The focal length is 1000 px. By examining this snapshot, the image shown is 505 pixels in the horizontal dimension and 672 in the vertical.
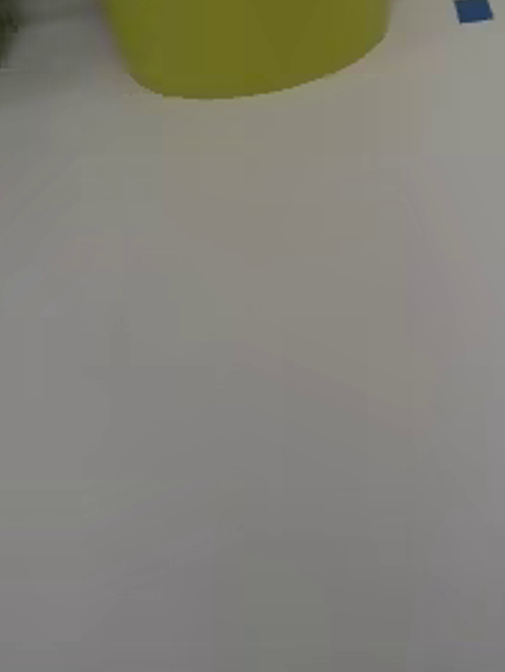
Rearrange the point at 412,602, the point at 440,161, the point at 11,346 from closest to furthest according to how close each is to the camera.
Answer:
the point at 412,602, the point at 11,346, the point at 440,161

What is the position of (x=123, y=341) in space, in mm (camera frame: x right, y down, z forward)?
(-48, 1, 372)

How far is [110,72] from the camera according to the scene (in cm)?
57.6

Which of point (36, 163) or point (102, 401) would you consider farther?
point (36, 163)

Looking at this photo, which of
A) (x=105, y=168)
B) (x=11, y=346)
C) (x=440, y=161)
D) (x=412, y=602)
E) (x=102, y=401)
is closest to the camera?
(x=412, y=602)

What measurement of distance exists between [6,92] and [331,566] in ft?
1.31

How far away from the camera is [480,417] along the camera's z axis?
31.4cm

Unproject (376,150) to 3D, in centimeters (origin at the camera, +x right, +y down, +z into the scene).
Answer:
(5.6, -8.4, 44.8)

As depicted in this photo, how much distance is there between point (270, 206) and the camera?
1.402ft

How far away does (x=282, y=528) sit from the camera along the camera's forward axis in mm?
293

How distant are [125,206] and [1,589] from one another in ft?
0.67

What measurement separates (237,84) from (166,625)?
317 mm

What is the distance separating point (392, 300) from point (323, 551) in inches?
4.32

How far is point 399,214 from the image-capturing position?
1.328 ft

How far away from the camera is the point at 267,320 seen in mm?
366

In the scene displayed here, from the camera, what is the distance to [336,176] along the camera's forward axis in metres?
0.44

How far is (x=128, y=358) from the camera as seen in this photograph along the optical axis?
36.3 centimetres

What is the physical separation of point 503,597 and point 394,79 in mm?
306

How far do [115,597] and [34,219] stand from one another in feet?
0.71

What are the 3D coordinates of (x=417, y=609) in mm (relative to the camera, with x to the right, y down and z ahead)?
(41, 67, 267)

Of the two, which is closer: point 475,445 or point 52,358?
point 475,445

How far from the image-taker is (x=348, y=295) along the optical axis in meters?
0.37
